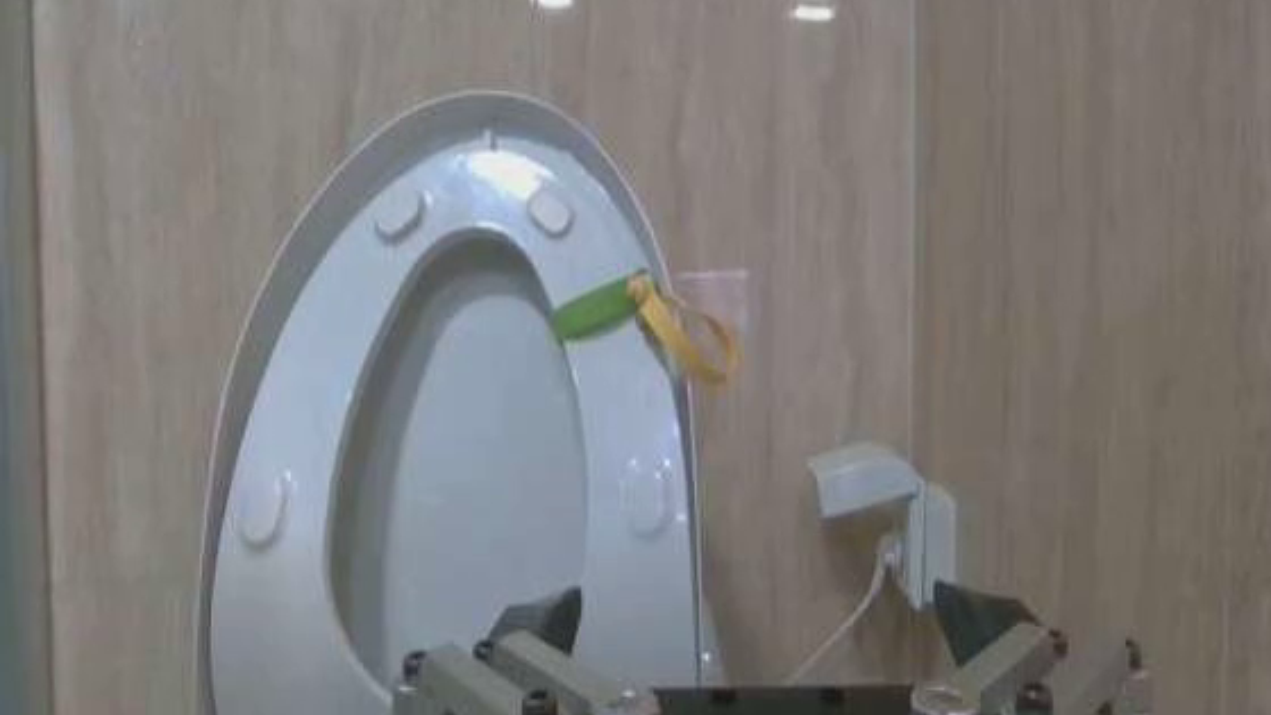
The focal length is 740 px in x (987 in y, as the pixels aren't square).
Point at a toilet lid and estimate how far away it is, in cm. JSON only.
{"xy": [432, 464], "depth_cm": 63.4}
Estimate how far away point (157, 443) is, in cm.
88.7
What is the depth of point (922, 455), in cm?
93.5
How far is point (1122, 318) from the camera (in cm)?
52.6
